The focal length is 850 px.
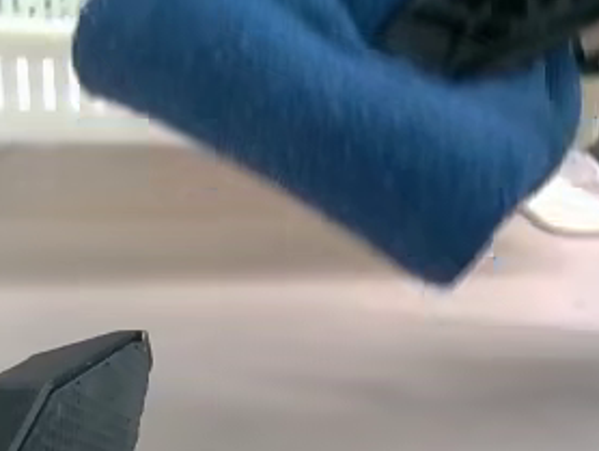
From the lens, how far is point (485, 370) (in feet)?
0.888

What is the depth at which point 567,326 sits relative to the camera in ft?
1.007

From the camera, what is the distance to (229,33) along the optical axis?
14.7cm

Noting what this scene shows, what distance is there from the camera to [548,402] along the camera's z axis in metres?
0.252

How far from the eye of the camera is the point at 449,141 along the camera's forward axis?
14.6 centimetres

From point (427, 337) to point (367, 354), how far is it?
2.7 centimetres

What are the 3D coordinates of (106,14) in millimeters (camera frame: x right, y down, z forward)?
(-33, -36, 151)

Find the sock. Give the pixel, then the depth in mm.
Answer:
[291, 55], 147 mm

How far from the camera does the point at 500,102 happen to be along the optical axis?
18.0 cm

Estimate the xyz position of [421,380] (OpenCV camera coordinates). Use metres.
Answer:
(0.038, 0.049, 0.262)

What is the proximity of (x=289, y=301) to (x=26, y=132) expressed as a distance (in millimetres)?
124

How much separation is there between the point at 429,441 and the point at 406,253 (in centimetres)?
9.9

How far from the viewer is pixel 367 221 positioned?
0.149 meters

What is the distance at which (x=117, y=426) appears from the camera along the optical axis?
0.090 m

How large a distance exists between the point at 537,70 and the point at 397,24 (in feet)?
0.117
